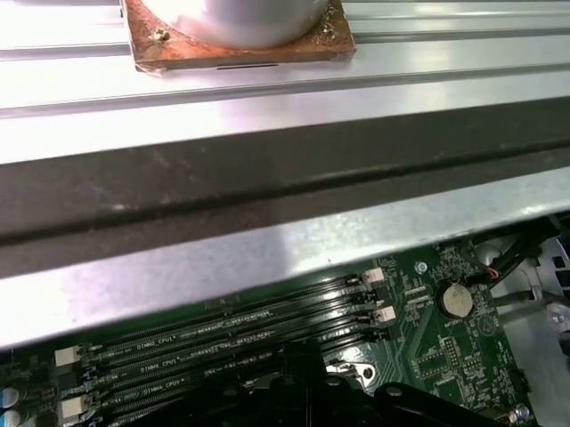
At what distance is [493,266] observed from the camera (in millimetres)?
237

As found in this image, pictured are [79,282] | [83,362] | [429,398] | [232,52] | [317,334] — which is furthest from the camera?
[232,52]

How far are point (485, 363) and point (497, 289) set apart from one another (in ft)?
0.186

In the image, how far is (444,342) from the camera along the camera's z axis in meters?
0.205

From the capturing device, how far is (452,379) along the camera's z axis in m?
0.200

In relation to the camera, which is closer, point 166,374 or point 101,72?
point 166,374

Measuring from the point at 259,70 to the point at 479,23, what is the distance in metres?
0.214

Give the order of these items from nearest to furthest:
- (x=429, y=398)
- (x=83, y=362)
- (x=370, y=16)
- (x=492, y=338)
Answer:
(x=429, y=398) < (x=83, y=362) < (x=492, y=338) < (x=370, y=16)

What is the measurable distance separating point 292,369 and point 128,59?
215mm

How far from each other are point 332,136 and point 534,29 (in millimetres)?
398

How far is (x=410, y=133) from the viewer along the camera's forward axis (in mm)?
48

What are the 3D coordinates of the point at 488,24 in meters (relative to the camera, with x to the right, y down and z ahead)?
(0.185, -0.174, 0.315)

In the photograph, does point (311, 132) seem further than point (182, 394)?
No

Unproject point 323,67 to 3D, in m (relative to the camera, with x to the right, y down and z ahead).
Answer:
(0.030, -0.112, 0.262)

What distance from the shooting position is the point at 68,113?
0.691 ft

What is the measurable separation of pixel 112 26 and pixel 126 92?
51 mm

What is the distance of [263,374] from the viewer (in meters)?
0.176

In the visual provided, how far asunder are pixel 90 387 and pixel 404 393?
0.422 ft

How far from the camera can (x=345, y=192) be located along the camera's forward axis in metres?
0.045

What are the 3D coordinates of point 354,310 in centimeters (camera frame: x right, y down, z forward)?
(3.9, 5.1, 19.3)

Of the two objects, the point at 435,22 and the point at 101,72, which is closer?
the point at 101,72

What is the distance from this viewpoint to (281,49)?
0.812 ft

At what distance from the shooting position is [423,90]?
27.7 cm
